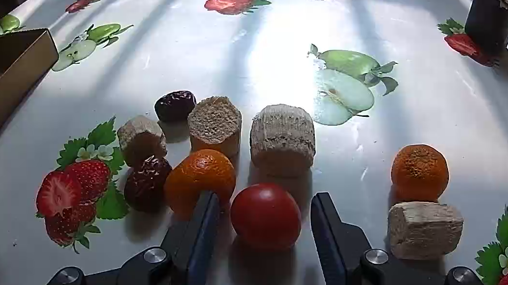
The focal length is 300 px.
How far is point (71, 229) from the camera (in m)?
0.135
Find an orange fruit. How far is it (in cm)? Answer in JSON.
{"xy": [206, 168], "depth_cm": 13.0}
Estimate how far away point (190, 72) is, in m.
0.225
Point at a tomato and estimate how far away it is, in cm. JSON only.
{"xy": [265, 214], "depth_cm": 11.6}
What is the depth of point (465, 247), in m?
0.118
